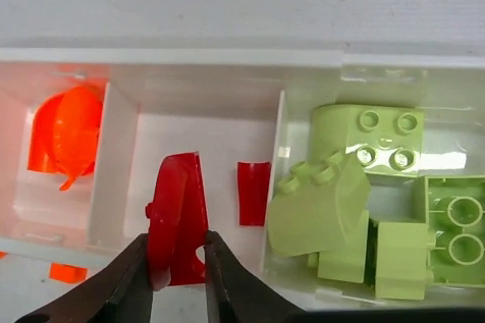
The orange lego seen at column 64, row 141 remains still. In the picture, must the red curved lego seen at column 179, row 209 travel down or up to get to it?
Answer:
up
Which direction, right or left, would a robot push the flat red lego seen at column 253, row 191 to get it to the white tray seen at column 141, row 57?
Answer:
left
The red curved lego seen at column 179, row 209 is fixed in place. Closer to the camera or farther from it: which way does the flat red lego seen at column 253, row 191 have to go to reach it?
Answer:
closer
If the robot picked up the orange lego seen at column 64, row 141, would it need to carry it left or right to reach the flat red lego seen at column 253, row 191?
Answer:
right
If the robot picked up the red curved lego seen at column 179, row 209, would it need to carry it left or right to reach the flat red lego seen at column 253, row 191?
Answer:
right
